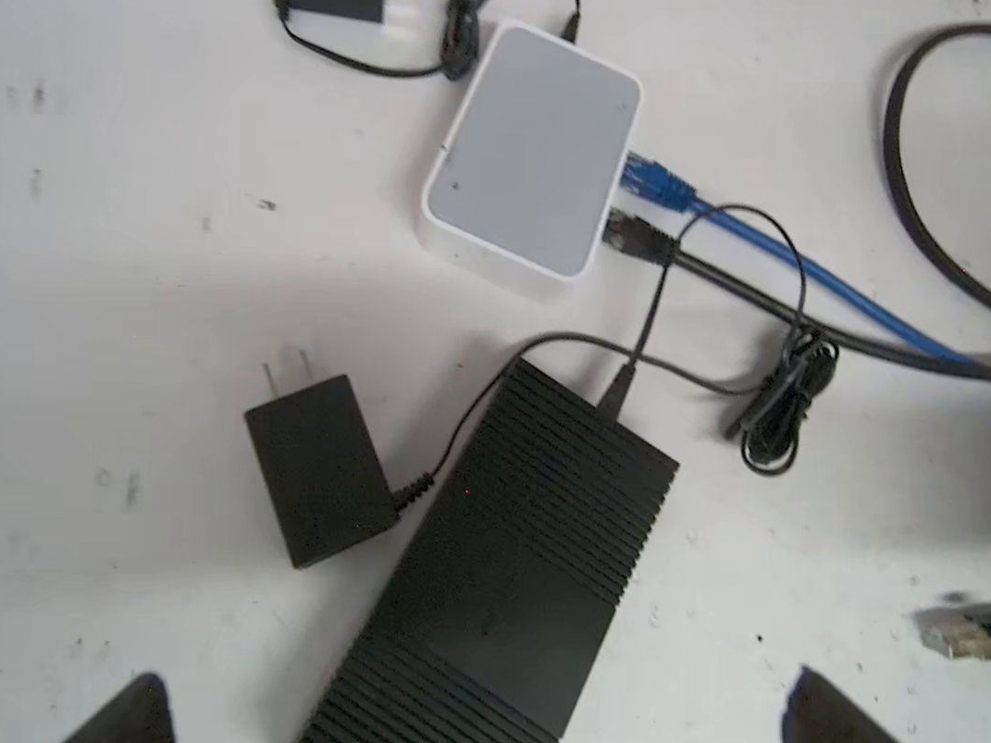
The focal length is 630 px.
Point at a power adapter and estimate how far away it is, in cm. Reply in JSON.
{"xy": [322, 466], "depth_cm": 19.8}
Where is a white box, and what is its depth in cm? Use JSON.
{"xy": [530, 147], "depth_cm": 25.1}
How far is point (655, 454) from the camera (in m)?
0.213
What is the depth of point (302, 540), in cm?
19.1
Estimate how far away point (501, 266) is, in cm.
24.3
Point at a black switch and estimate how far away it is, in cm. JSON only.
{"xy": [549, 494], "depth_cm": 20.4}
